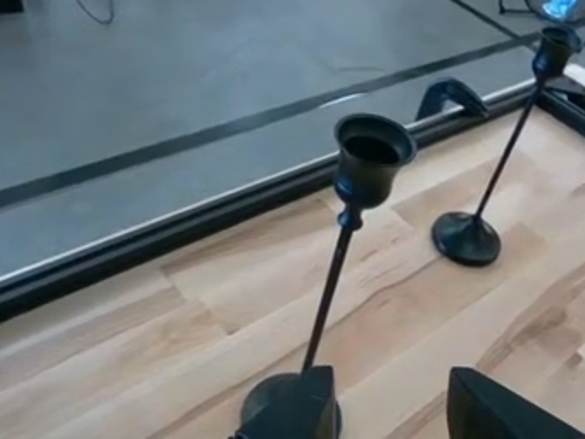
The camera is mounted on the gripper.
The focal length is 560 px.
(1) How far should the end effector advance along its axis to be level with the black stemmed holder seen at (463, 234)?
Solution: 42.4 cm
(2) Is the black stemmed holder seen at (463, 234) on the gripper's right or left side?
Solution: right
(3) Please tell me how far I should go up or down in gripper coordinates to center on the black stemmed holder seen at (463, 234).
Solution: down 7.0 cm
